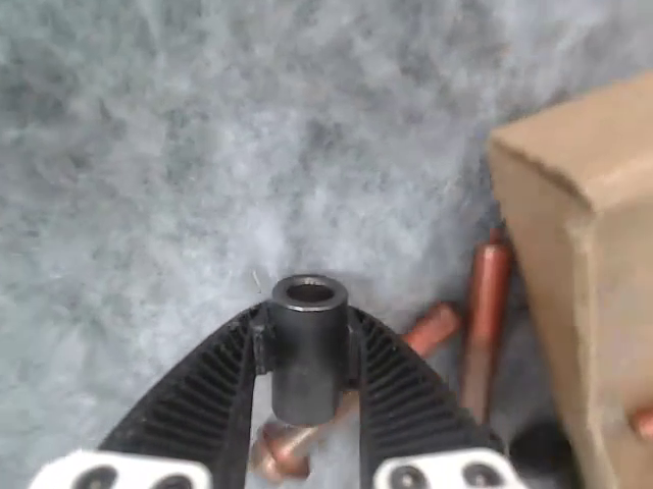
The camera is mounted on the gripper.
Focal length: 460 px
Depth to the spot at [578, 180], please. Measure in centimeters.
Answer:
About 6.9 cm
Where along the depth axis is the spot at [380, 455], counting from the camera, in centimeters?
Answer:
About 8.0 cm
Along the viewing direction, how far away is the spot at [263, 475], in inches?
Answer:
About 5.5 in
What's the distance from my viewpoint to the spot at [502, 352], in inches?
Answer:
About 5.3 in
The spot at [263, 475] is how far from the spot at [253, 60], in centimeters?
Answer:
About 11.7 cm
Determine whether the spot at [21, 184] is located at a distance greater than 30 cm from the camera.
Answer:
No
